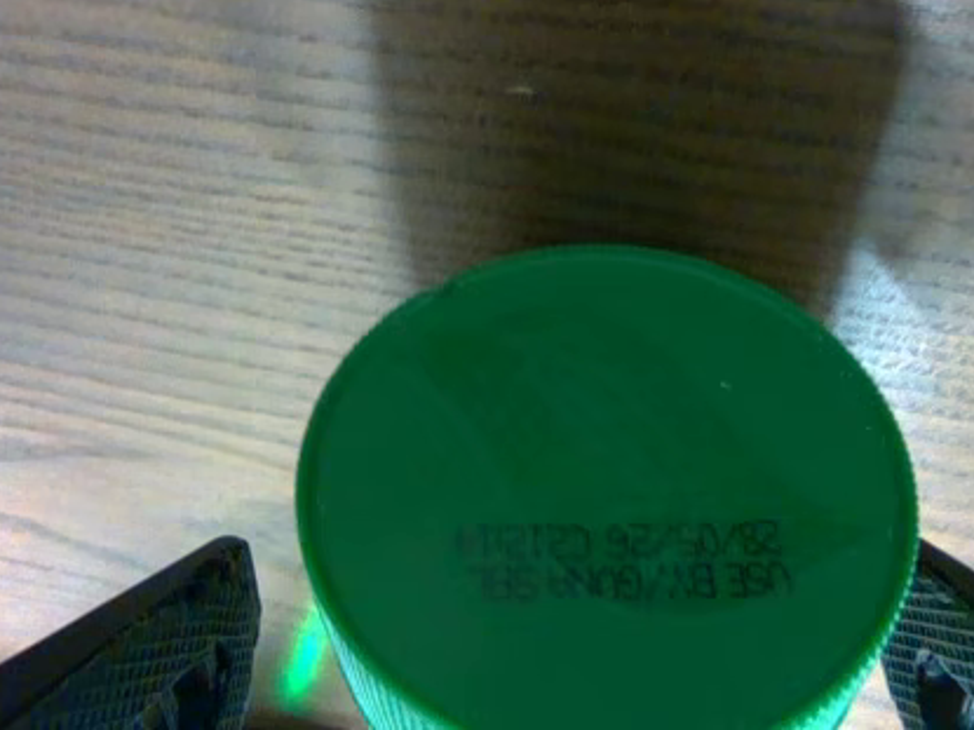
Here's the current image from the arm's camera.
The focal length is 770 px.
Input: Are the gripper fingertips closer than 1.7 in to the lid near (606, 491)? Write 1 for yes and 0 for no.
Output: 1
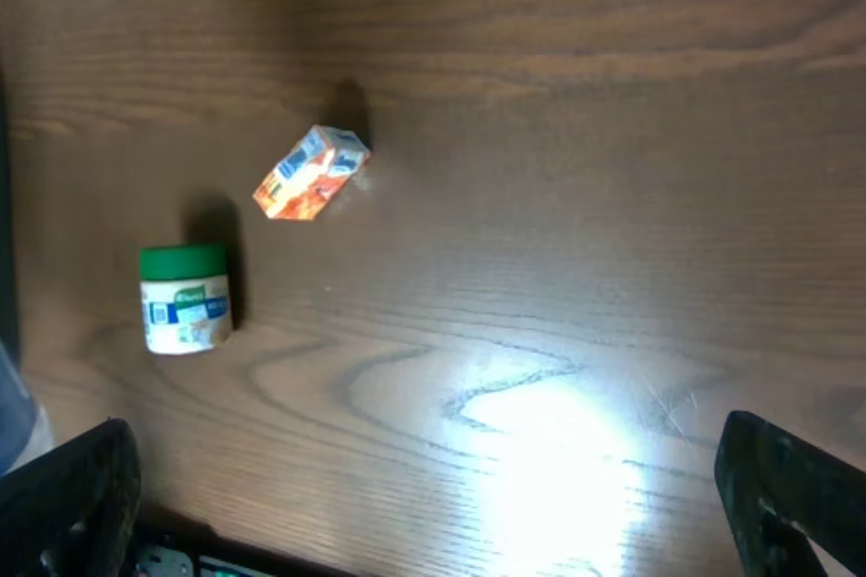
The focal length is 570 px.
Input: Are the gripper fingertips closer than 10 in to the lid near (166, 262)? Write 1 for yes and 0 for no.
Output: 0
